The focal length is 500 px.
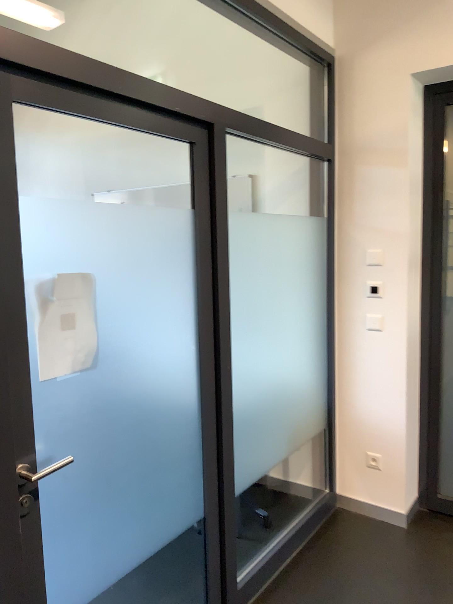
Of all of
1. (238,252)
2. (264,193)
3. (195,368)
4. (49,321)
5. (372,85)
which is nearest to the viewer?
(49,321)

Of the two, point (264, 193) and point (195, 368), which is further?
point (264, 193)

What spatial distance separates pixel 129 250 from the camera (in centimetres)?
164

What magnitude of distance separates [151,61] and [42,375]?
9.44ft

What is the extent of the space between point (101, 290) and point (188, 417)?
67cm

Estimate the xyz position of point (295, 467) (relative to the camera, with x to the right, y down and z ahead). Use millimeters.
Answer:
(434, 1075, 3152)

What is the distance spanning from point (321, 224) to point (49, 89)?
1.91 m

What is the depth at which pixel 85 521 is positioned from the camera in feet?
4.98

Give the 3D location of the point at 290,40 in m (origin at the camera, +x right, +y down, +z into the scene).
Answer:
(0.35, -1.37, 2.70)

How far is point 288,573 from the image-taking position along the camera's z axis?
2.44m

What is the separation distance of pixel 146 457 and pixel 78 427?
337mm

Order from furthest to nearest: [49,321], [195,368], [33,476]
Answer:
[195,368]
[49,321]
[33,476]

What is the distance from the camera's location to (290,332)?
2.58 metres

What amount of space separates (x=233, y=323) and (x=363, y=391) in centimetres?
119

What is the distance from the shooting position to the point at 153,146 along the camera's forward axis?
3.62 meters

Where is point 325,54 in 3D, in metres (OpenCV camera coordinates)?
(0.55, -1.32, 2.76)

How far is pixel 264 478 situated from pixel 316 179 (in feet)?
6.00

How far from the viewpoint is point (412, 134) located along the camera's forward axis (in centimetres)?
268

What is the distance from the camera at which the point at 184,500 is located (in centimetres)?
192

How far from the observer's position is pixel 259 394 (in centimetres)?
230

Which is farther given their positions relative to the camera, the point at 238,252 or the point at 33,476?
the point at 238,252

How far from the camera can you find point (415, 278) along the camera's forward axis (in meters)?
2.77
